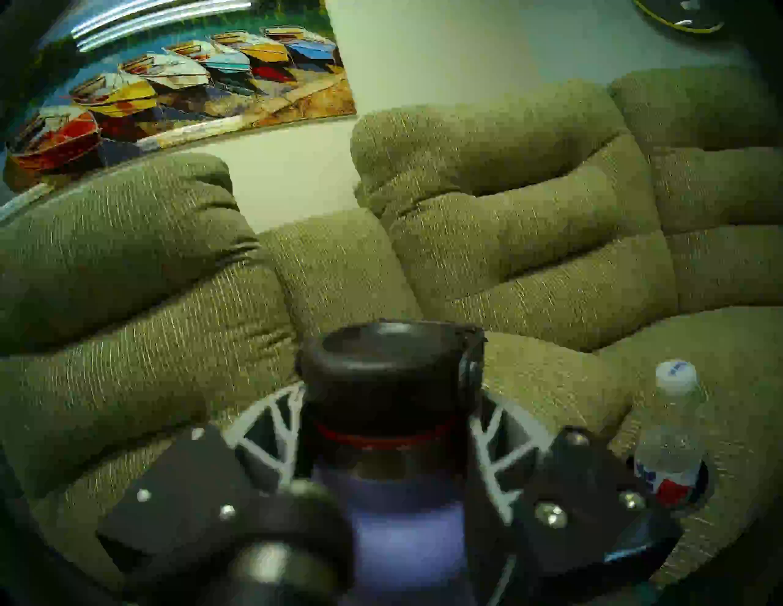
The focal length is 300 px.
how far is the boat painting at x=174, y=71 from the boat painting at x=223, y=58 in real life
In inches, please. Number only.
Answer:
6.0
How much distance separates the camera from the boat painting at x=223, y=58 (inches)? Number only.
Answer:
29.1
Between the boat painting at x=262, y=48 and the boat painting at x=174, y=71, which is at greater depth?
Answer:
boat painting at x=262, y=48
